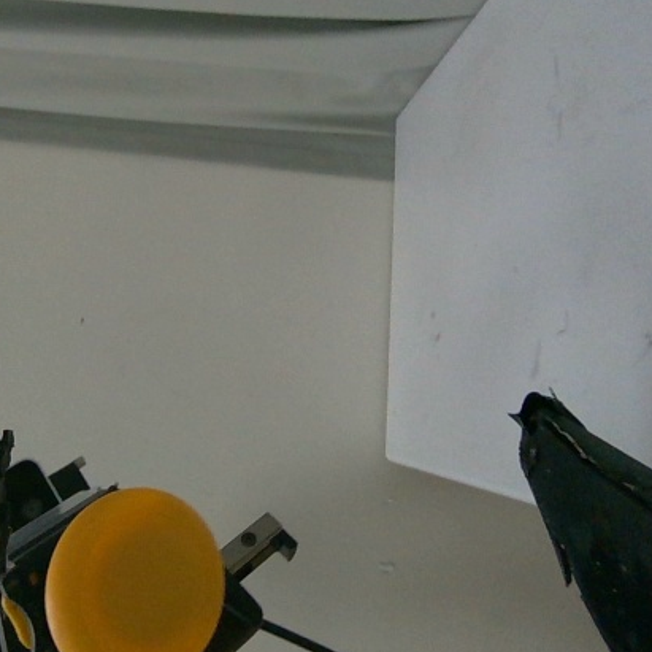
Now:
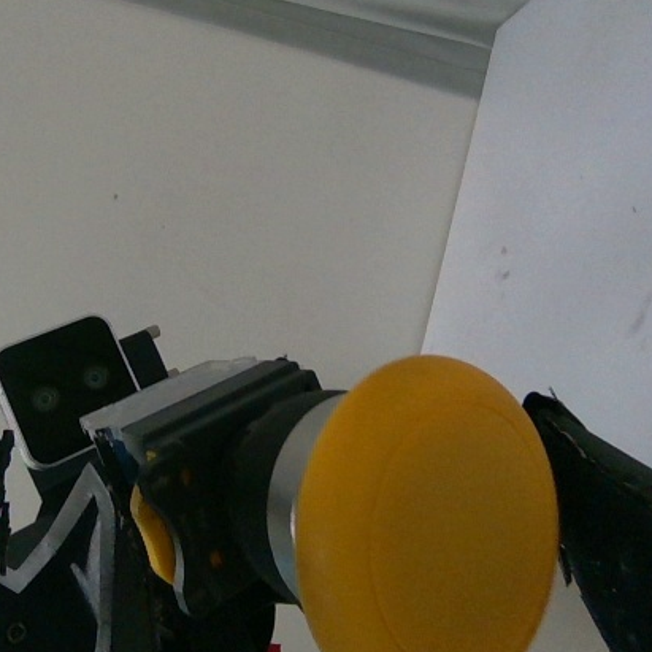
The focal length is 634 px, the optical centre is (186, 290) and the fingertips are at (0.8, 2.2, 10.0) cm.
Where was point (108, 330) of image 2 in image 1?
[39, 471]
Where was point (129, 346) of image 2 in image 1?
[59, 478]
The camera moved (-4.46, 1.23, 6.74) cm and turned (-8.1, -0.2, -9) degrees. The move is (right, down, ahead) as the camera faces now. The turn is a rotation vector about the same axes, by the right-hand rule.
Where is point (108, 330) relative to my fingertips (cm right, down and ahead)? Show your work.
Match in image 1: (39, 471)
Lens distortion: small
Corrected for the turn = (39, 471) rotated by (8.1, 0.2, 9) degrees = (26, 353)
Disparity in x = 26 - 108 = -82 px
Pixels from centre = 26 - 186 = -160 px
Depth = (focal length · move right - pixels from centre · move ahead) / disparity = (634 · (-4.46) - (-160) · 6.74) / (-82) = (-2827.64 - (-1078.4)) / (-82) = -1749.24 / (-82) = 21.3 cm
Right of the camera = (x - centre x) · depth / focal length = (108 - 186) · 21.3 / 634 = -2.6 cm
Down from the camera = (y - centre y) · depth / focal length = (330 - 290) · 21.3 / 634 = 1.3 cm
Offset = (right, down, depth) - fingertips = (-2.6, 1.3, 21.3) - (0.8, 2.2, 10.0) = (-3.4, -0.9, 11.3) cm
Between the fingers? no
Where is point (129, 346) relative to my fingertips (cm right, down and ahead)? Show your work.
Match in image 1: (59, 478)
Lens distortion: small
Corrected for the turn = (59, 478) rotated by (8.1, 0.2, 9) degrees = (45, 363)
Disparity in x = 45 - 129 = -84 px
Pixels from centre = 45 - 186 = -141 px
Depth = (focal length · move right - pixels from centre · move ahead) / disparity = (634 · (-4.46) - (-141) · 6.74) / (-84) = (-2827.64 - (-950.34)) / (-84) = -1877.3 / (-84) = 22.3 cm
Right of the camera = (x - centre x) · depth / focal length = (129 - 186) · 22.3 / 634 = -2.0 cm
Down from the camera = (y - centre y) · depth / focal length = (346 - 290) · 22.3 / 634 = 2.0 cm
Offset = (right, down, depth) - fingertips = (-2.0, 2.0, 22.3) - (0.8, 2.2, 10.0) = (-2.8, -0.2, 12.3) cm
Between the fingers? no
